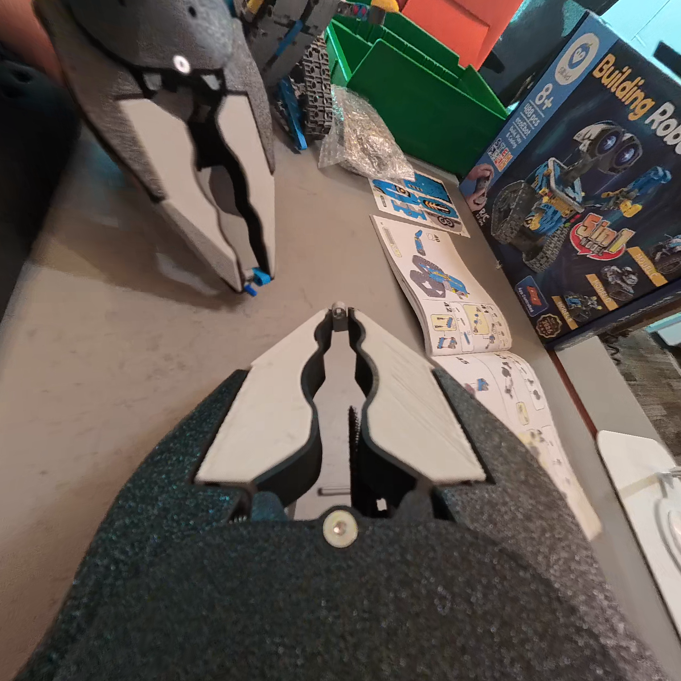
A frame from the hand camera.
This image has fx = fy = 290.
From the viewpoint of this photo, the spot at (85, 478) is 14 cm away.
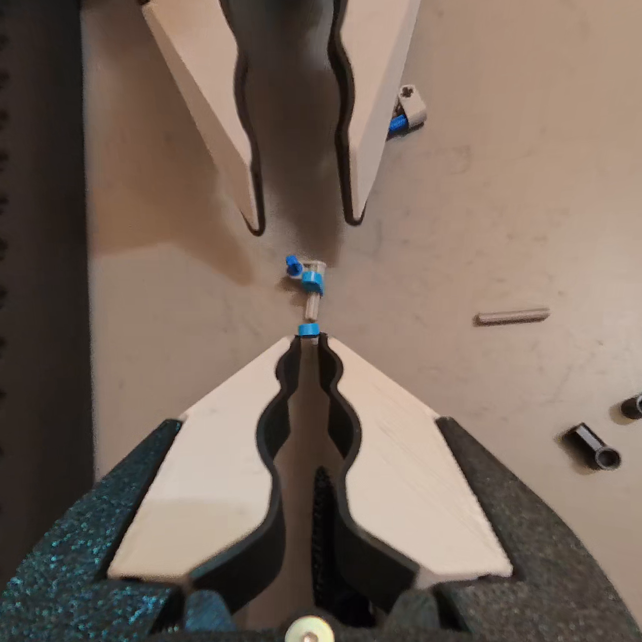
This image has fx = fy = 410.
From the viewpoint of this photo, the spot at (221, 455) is 8 cm away.
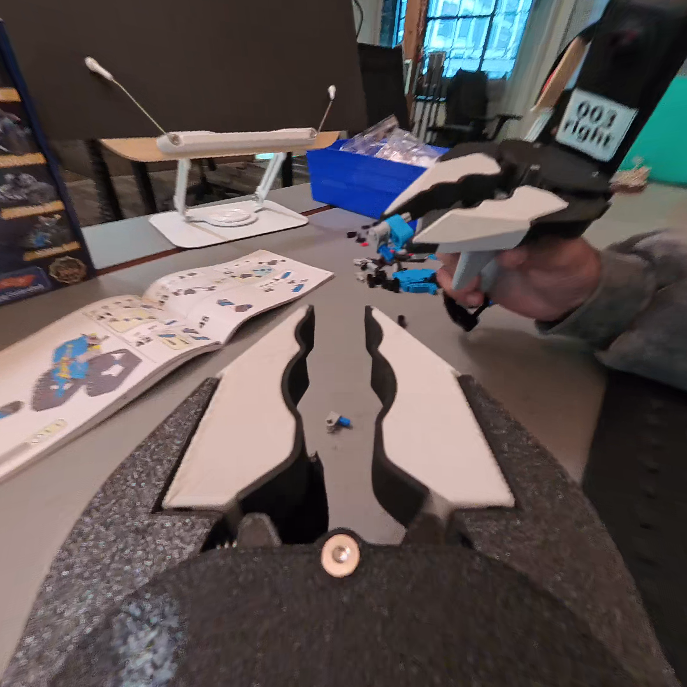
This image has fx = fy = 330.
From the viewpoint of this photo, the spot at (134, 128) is 36 cm away.
